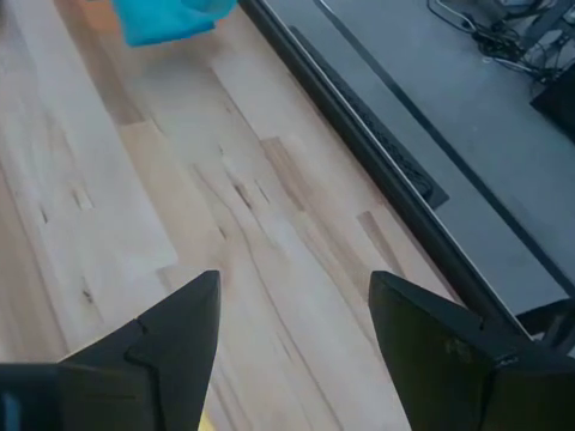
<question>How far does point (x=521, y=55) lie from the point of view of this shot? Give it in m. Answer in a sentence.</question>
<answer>It's 2.6 meters away.</answer>
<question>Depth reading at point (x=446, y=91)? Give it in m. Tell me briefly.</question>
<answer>2.2 meters or so.</answer>
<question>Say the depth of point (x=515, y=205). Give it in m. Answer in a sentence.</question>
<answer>It's roughly 1.8 meters from the lens.</answer>
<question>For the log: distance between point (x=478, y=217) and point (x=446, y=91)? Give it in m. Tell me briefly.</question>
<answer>0.8 meters or so.</answer>
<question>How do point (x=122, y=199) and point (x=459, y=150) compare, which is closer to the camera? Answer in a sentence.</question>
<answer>That's point (x=122, y=199).</answer>
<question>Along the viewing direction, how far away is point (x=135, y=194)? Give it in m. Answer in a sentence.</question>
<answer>That's 0.3 meters.</answer>
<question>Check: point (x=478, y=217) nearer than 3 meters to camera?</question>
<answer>yes</answer>
